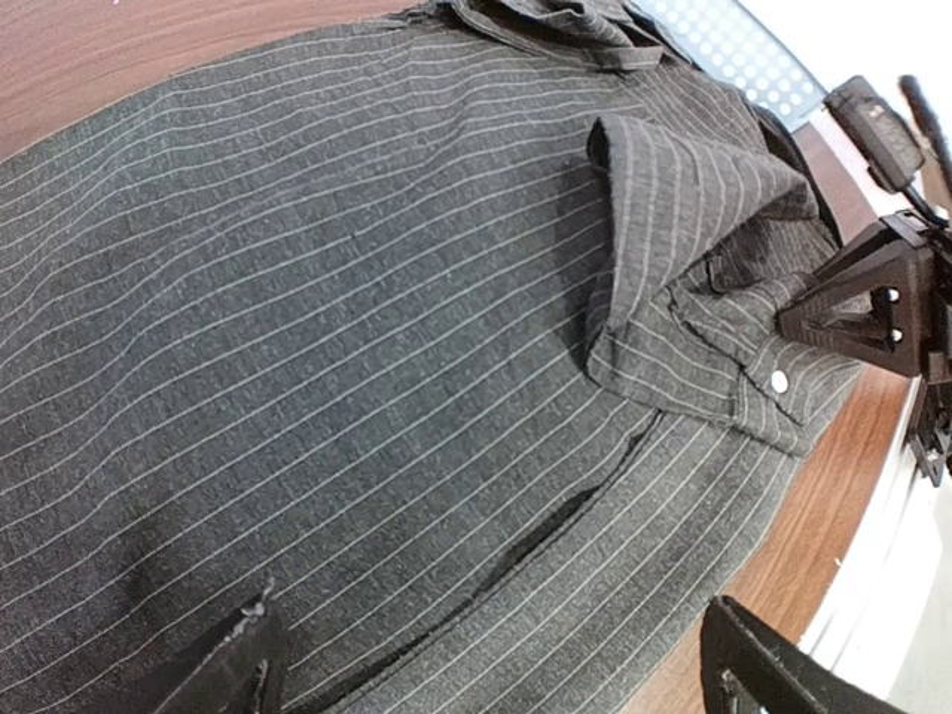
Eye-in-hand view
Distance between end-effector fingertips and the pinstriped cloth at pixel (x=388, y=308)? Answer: 13.5 centimetres.
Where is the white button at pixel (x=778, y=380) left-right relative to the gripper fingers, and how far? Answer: 15.6 centimetres right.
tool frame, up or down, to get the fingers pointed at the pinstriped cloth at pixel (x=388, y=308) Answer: Up.
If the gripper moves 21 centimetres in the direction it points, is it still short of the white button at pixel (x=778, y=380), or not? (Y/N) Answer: N.
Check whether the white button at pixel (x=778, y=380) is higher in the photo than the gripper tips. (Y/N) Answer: Y.
